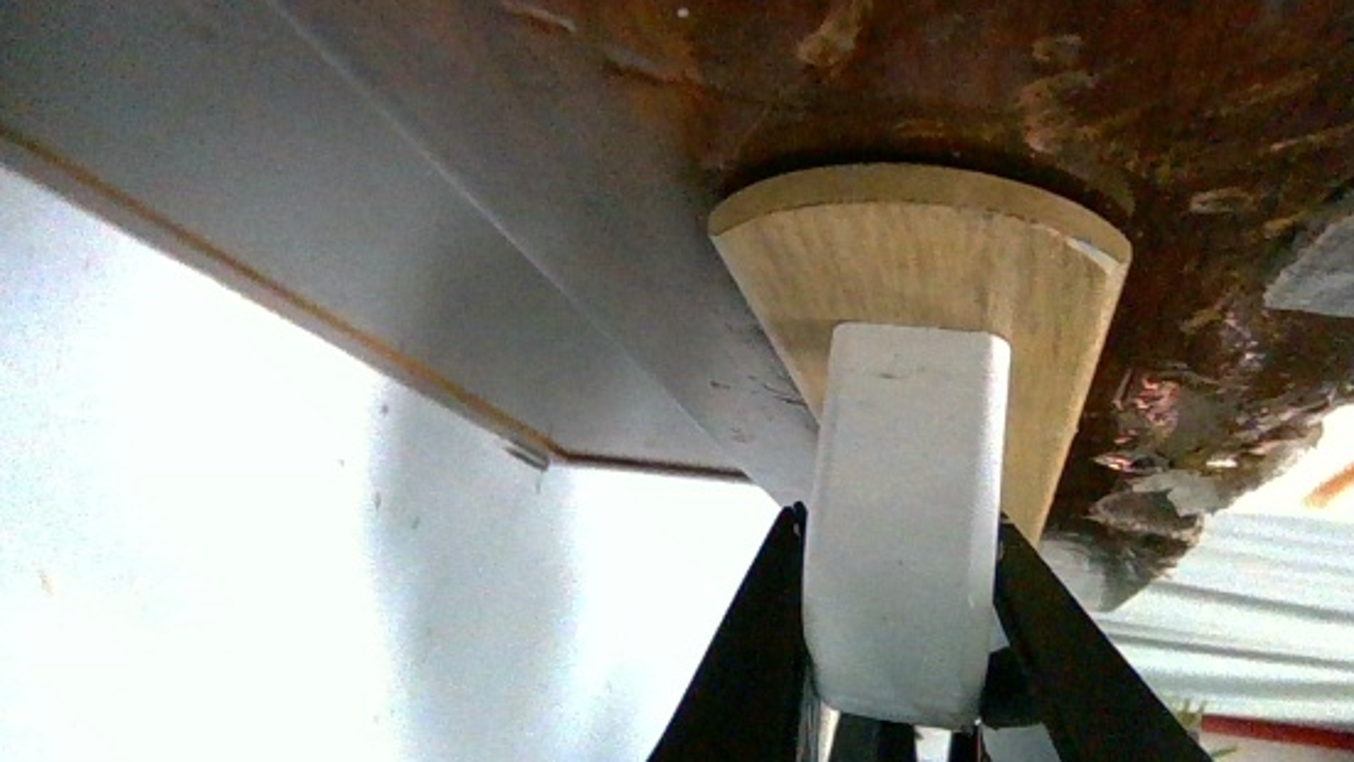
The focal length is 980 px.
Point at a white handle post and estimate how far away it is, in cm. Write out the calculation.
Position in the image: (905, 507)
Opposite edges: (899, 722), (910, 329)
Span in the image = sqrt((910 - 899)^2 + (722 - 329)^2) = 393 px
Real span: about 3.1 cm
Depth = focal length * real span / span in the image = 980 * 3.1 / 393 = 7.7 cm
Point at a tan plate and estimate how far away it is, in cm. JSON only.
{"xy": [920, 237], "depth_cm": 6.5}
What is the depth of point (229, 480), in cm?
21.2
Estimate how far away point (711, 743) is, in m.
0.07
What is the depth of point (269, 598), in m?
0.23
